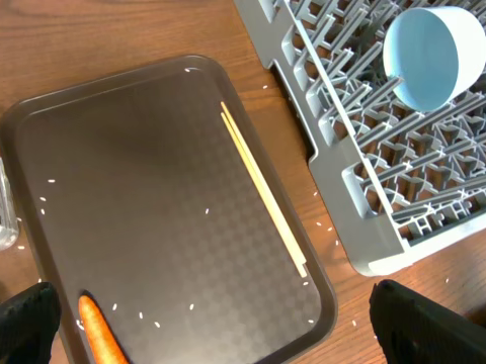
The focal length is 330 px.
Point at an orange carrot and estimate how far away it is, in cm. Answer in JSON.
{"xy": [95, 320], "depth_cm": 34.6}
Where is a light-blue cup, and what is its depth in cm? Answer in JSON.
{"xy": [434, 49], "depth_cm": 36.0}
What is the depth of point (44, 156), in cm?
39.4
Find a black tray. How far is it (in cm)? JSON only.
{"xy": [154, 236], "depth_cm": 39.2}
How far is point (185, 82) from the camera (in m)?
0.46
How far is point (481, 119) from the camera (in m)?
0.51
